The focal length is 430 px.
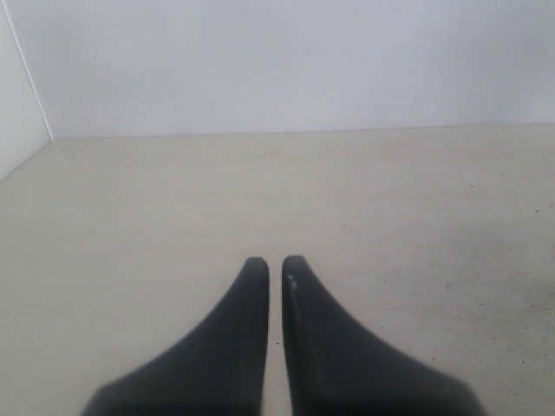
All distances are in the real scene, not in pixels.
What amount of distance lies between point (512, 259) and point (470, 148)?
0.752ft

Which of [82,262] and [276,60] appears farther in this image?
[276,60]

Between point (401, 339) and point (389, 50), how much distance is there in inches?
15.45

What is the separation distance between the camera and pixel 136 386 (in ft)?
0.204

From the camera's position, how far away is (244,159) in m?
0.586

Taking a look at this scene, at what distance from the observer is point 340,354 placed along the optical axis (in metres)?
0.072

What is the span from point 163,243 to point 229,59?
0.287 m

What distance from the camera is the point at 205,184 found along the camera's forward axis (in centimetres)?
53.3

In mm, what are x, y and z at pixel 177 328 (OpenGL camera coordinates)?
(-78, -110, -338)

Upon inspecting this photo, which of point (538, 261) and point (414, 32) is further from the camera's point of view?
point (414, 32)

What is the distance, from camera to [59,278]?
0.395 meters

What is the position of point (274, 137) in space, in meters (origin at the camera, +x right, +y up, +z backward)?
(-0.002, 0.078, -0.645)

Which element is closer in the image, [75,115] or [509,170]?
[509,170]

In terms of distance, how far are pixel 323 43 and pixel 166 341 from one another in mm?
421

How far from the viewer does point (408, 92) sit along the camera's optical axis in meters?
0.603

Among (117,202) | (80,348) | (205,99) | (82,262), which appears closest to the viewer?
(80,348)

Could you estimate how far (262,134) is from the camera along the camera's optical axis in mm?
655

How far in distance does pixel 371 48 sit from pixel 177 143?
30.9cm

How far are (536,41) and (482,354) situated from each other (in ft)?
1.416

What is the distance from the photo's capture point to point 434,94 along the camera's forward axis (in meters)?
0.602

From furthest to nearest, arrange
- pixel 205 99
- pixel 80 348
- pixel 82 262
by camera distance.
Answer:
pixel 205 99
pixel 82 262
pixel 80 348

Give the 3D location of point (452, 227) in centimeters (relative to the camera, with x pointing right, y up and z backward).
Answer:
(17.8, -3.9, -43.4)

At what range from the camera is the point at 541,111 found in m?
0.605
